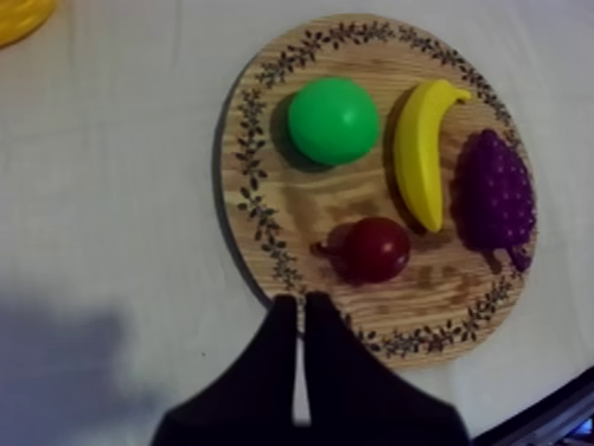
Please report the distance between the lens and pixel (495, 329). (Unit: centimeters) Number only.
40.0
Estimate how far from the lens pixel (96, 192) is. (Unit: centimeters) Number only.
31.6
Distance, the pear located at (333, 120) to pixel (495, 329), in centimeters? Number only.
24.8
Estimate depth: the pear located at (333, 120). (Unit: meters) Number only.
0.333
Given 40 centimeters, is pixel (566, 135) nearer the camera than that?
No.
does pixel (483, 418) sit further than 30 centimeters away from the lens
Yes.
